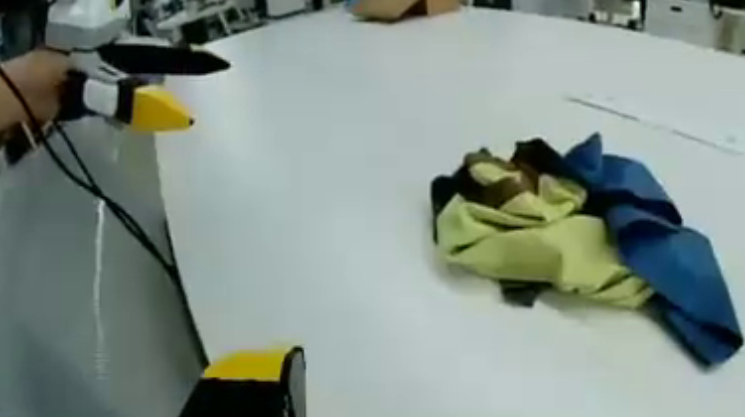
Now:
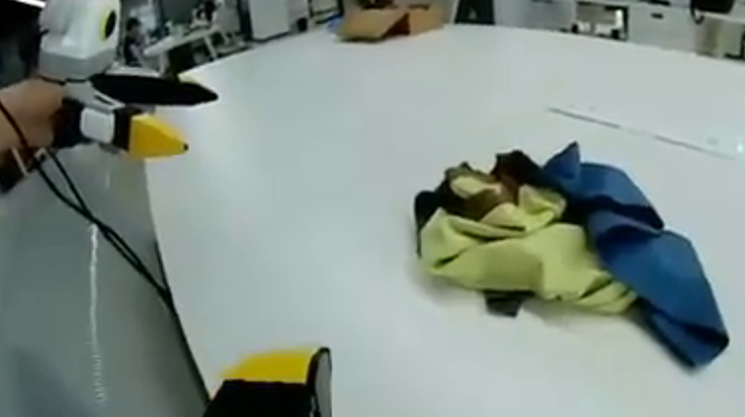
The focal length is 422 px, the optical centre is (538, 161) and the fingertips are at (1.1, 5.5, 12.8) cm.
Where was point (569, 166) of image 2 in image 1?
[591, 157]
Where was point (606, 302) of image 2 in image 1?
[624, 297]
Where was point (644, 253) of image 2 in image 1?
[663, 248]
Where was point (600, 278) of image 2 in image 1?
[619, 273]
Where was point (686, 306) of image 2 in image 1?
[702, 304]
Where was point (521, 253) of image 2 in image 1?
[541, 243]
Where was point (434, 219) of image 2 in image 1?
[451, 205]
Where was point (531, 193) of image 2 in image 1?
[551, 183]
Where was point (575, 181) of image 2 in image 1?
[596, 173]
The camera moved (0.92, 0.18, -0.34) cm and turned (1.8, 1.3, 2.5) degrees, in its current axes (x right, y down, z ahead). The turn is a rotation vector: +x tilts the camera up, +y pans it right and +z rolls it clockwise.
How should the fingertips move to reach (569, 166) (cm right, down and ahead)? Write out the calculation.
Match in image 1: (591, 157)
Lens distortion: small
Corrected for the turn = (591, 157) rotated by (-1.8, -1.3, -2.5) degrees = (581, 168)
Parallax in x = 581 − 569 = 12 px
Pixels from centre = 581 − 538 = 43 px
Depth = (focal length × move right − pixels from centre × move ahead) ÷ parallax = (422 × 0.92 − 43 × (-0.34)) ÷ 12 = (388.24 − (-14.62)) ÷ 12 = 402.86 ÷ 12 = 33.6 cm
Right of the camera = (x − centre x) × depth ÷ focal length = (569 − 538) × 33.6 ÷ 422 = 2.5 cm
Down from the camera = (y − centre y) × depth ÷ focal length = (166 − 161) × 33.6 ÷ 422 = 0.4 cm
Offset = (right, down, depth) − fingertips = (2.5, 0.4, 33.6) − (1.1, 5.5, 12.8) = (1.4, -5.1, 20.8) cm
Is that point where the fingertips would close? no
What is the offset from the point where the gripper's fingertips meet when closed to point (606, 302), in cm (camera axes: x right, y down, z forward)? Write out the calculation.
Match in image 1: (624, 297)
Lens distortion: small
Corrected for the turn = (624, 297) rotated by (-1.8, -1.3, -2.5) degrees = (621, 307)
Parallax in x = 621 − 606 = 15 px
Pixels from centre = 621 − 538 = 83 px
Depth = (focal length × move right − pixels from centre × move ahead) ÷ parallax = (422 × 0.92 − 83 × (-0.34)) ÷ 15 = (388.24 − (-28.22)) ÷ 15 = 416.46 ÷ 15 = 27.8 cm
Right of the camera ≈ 4.7 cm
Down from the camera ≈ 9.8 cm
Offset = (right, down, depth) − fingertips = (4.7, 9.8, 27.8) − (1.1, 5.5, 12.8) = (3.6, 4.3, 15.0) cm
Is that point where the fingertips would close? no
